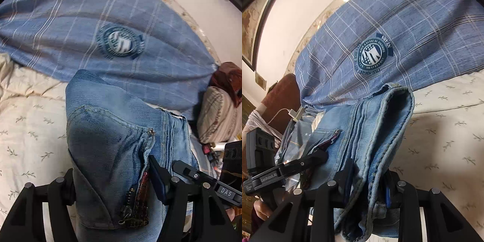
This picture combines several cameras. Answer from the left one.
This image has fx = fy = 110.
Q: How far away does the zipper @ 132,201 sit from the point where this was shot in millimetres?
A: About 74mm.
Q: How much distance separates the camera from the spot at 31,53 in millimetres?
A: Roughly 200mm.
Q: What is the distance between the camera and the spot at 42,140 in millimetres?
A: Its depth is about 178mm.
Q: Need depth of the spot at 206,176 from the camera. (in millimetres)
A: It's roughly 109mm from the lens.
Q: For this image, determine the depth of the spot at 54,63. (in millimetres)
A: Somewhere near 255mm.
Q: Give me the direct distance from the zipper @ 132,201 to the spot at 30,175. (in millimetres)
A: The distance is about 172mm.
